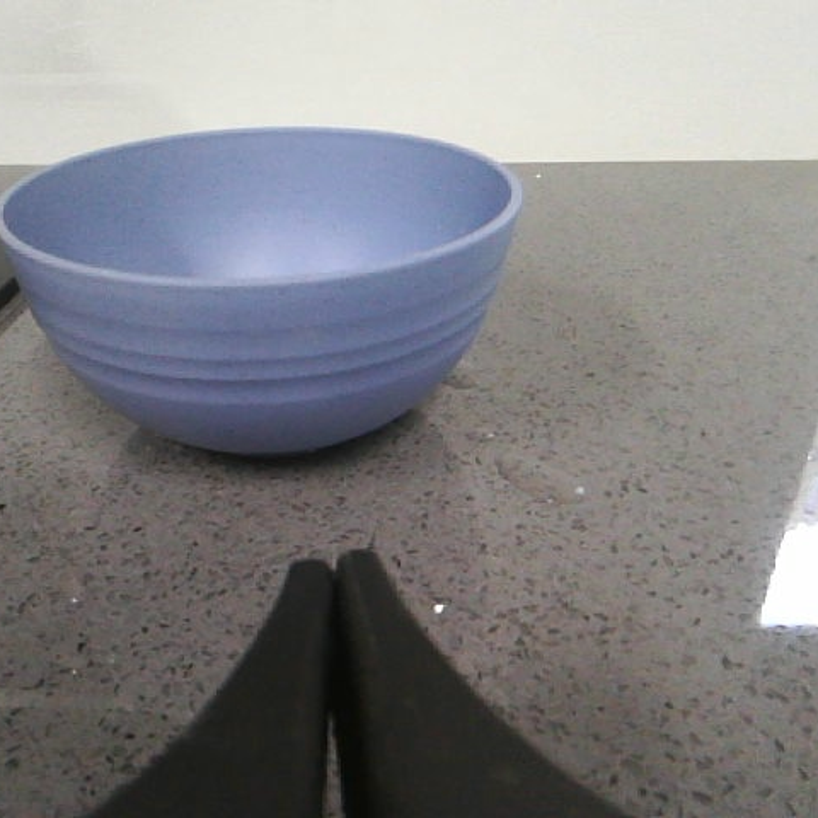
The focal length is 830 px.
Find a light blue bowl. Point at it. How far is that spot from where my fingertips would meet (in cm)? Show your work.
Where the fingertips would meet: pixel (343, 617), depth ≈ 11.7 cm
Light blue bowl: pixel (261, 290), depth ≈ 18.5 cm
Ahead = object depth - fingertip depth = 18.5 - 11.7 = 6.8 cm
Right of the fingertips ≈ -1.8 cm
Down from the fingertips ≈ -5.4 cm
Straight-line distance = √(ahead² + right² + down²) = √(6.8² + (-1.8)² + (-5.4)²) = 8.9 cm
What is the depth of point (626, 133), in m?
0.547
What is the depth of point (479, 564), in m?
0.210
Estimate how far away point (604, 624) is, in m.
0.192
